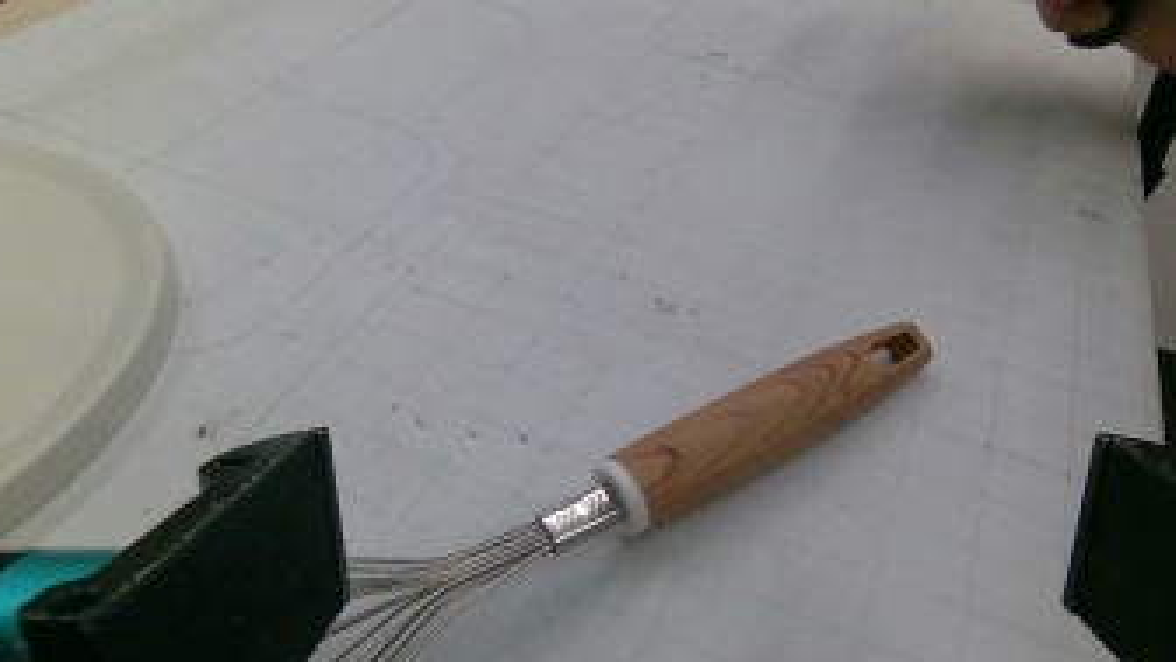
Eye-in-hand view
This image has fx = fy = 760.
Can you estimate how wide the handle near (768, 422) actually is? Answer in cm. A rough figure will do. About 2 cm
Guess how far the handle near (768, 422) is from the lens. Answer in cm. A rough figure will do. About 21 cm
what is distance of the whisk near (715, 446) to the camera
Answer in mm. About 197 mm
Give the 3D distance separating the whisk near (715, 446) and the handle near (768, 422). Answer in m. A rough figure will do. About 0.02 m
